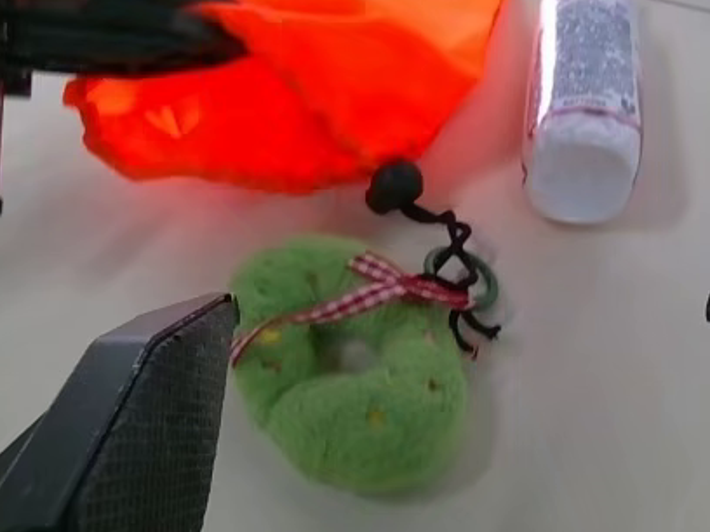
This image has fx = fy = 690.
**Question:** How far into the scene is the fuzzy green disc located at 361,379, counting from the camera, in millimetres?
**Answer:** roughly 162 mm

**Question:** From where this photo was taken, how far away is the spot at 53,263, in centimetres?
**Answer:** roughly 24.5 cm

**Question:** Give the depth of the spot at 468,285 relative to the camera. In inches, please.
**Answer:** roughly 7.4 in

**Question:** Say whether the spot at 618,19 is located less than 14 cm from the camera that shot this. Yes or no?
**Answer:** no

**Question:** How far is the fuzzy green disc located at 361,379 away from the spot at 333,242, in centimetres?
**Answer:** roughly 4.7 cm

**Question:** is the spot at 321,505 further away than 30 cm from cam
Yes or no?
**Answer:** no

